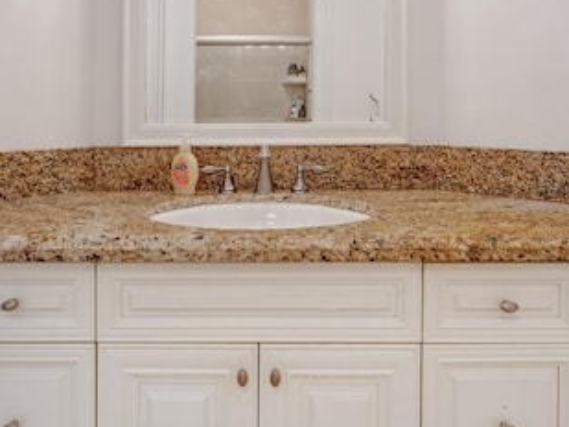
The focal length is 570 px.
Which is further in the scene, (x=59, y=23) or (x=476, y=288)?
(x=59, y=23)

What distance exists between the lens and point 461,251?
1.06 metres

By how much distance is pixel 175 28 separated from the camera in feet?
5.30

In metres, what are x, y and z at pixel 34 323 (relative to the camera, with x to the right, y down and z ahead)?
(-0.46, 0.20, 1.06)

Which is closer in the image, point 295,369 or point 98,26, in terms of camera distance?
point 295,369

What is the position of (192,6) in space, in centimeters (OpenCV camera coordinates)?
(-27, -61, 160)

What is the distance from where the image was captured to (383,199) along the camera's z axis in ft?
5.10

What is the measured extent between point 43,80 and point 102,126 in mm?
218

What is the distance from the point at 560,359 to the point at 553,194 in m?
0.53

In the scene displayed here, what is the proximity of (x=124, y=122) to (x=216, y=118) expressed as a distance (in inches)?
10.7

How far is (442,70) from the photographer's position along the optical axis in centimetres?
170

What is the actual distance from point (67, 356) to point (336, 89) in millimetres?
1030

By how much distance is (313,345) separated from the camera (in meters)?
1.09

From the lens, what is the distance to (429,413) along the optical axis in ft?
3.66

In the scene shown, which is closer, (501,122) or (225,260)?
(225,260)

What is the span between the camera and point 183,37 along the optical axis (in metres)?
1.62

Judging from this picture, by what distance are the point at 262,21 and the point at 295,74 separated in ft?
0.59

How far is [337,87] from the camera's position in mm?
1671

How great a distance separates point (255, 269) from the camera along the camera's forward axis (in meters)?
1.07

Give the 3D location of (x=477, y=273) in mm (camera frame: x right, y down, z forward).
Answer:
(352, 104, 1085)

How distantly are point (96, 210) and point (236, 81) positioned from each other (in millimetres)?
567
